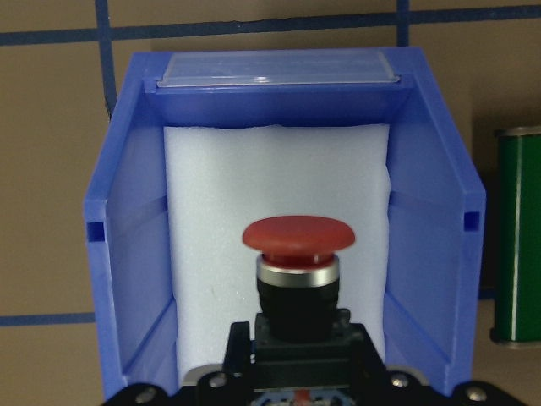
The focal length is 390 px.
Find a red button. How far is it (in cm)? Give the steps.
Location: (298, 238)
Opposite edges: (243, 241), (353, 241)
Apparent size = 353 − 243 = 110 px
Real size ≈ 4.1 cm
Depth = focal length × real size / apparent size = 390 × 4.1 / 110 = 14.5 cm
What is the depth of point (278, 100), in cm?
26.7
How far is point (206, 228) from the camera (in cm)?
30.6
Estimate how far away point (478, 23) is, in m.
0.32
